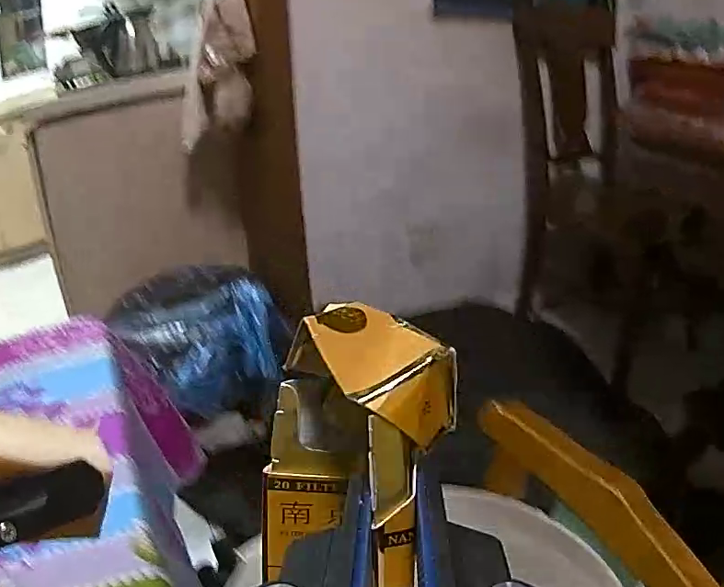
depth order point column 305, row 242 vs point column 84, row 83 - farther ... point column 84, row 83
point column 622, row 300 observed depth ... 1.40m
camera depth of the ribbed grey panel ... ribbed grey panel not found
